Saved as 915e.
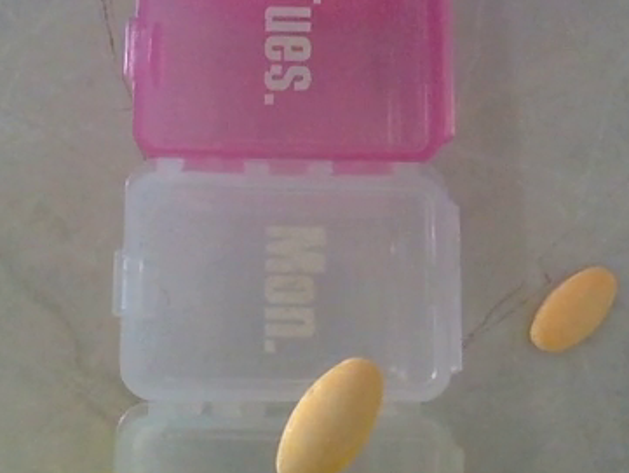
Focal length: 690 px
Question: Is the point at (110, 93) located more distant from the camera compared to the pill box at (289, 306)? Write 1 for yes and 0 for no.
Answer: 1

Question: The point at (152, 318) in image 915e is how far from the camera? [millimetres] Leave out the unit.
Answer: 82

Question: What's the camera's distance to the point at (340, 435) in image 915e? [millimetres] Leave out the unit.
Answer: 76

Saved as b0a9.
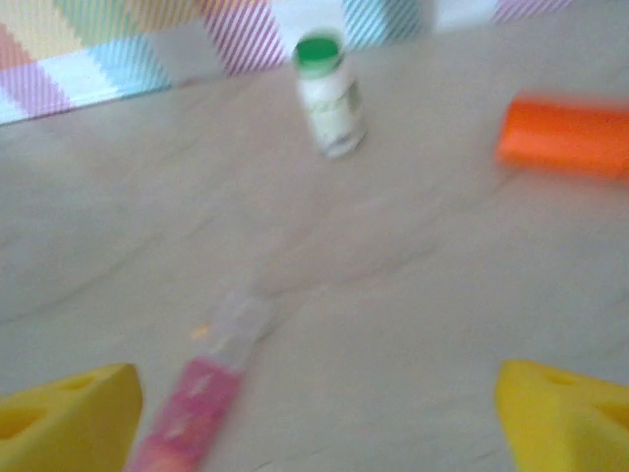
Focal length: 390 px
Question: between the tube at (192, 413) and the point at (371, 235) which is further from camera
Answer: point at (371, 235)

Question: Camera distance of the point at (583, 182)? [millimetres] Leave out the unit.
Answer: 309

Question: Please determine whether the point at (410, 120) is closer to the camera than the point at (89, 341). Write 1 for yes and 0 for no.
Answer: 0

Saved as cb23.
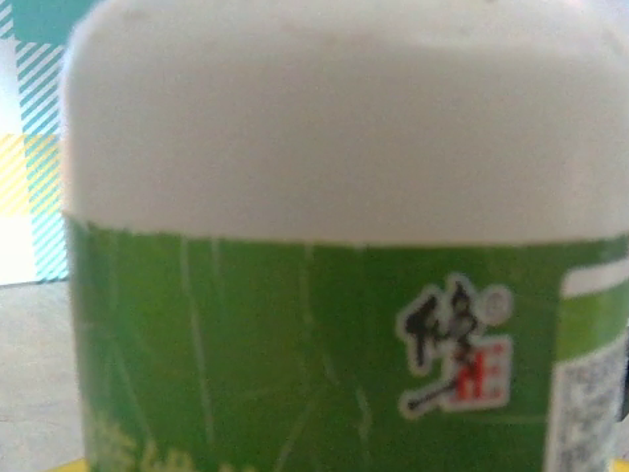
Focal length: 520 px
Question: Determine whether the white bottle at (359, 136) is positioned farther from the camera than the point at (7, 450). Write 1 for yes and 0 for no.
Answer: 0

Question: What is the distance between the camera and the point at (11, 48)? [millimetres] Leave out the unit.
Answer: 504

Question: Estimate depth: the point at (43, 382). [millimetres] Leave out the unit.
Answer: 446

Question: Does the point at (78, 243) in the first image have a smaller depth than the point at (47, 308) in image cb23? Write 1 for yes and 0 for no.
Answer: 1

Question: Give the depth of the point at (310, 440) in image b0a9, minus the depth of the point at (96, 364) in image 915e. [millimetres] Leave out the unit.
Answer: 147

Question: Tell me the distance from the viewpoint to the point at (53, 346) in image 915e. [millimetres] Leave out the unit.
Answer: 105

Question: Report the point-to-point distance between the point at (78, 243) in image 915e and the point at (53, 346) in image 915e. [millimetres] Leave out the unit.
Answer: 17

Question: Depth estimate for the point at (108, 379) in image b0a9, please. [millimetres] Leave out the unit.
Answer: 81

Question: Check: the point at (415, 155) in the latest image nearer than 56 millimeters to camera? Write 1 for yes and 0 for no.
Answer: 1

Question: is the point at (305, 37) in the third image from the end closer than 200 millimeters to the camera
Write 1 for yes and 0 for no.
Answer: 1

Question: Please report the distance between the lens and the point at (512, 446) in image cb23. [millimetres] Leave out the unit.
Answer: 45

